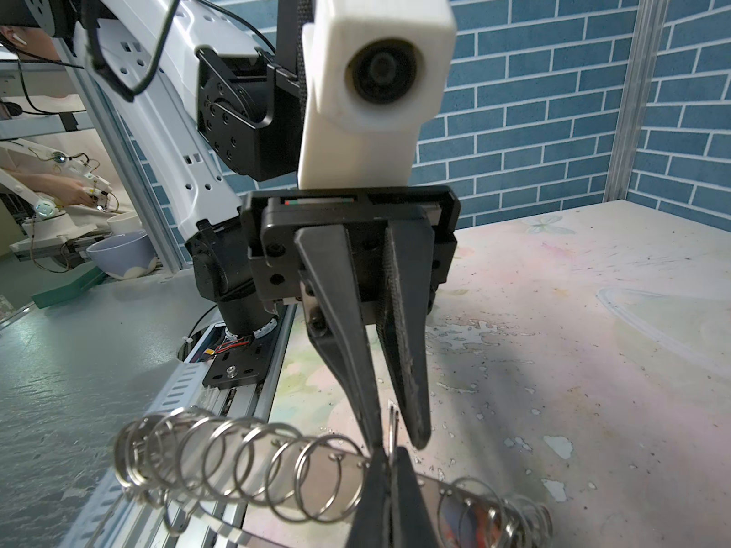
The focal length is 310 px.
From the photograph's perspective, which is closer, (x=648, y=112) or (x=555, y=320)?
(x=555, y=320)

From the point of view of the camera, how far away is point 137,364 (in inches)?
17.05

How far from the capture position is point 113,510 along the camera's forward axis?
0.847 feet

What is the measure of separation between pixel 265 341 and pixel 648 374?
0.417 meters

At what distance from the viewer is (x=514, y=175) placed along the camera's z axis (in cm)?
68.9

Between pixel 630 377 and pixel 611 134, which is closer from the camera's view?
pixel 630 377

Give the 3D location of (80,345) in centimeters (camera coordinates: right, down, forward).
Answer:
(-43.4, 10.3, 50.1)

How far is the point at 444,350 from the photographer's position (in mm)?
351

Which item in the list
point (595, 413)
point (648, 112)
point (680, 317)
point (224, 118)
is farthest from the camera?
point (648, 112)

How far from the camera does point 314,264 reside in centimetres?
11.2

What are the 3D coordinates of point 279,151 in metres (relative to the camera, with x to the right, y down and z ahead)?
(-0.055, -0.075, 0.210)

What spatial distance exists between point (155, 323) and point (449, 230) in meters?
0.545

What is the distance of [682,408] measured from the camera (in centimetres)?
23.8

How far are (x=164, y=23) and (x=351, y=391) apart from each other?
9.76 inches

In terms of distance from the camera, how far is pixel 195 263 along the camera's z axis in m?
0.361

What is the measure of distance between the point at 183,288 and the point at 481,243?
0.583 metres

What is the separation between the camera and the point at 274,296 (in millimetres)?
142
